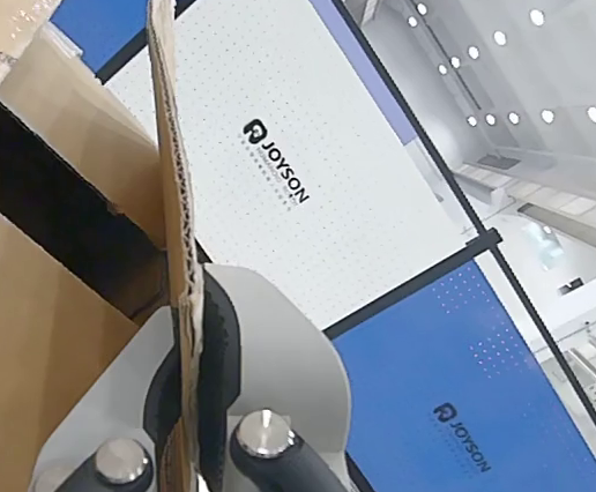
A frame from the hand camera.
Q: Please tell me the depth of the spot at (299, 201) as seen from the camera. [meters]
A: 2.45 metres
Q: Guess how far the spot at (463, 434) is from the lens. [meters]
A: 2.59 metres
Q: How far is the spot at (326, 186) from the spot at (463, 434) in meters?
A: 1.28 metres
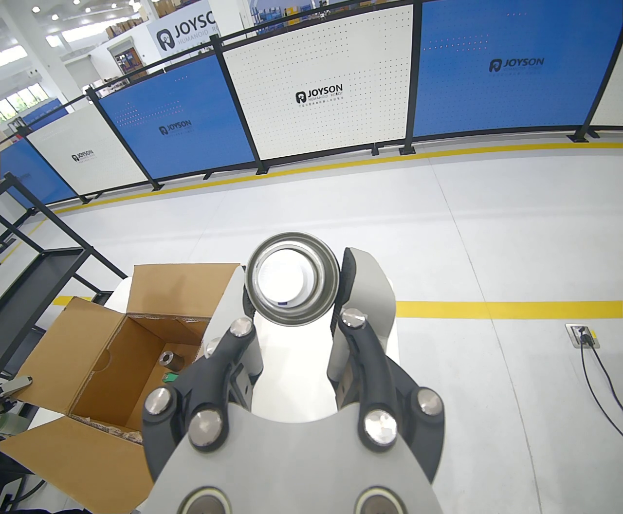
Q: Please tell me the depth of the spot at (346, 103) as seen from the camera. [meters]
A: 2.00 metres
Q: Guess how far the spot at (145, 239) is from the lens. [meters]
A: 2.18 metres
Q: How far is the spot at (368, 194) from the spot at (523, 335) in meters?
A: 1.30 metres
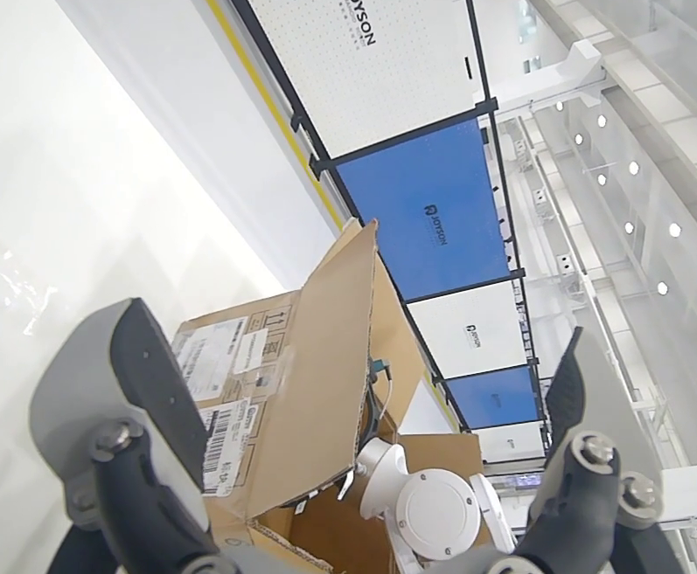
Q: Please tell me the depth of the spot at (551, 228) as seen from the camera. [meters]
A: 6.65 metres
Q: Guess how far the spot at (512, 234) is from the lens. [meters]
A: 3.04 metres
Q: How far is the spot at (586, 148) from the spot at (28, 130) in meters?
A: 8.18 metres
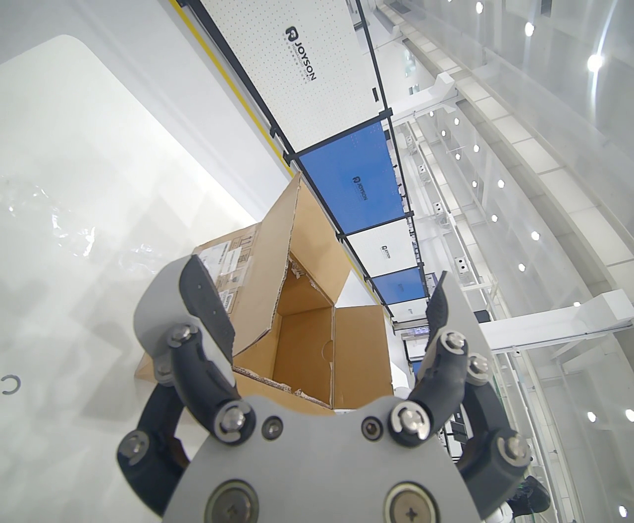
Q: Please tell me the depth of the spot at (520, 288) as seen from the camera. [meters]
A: 5.67 metres
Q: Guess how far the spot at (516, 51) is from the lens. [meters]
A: 4.18 metres
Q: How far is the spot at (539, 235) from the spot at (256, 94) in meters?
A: 5.86 metres
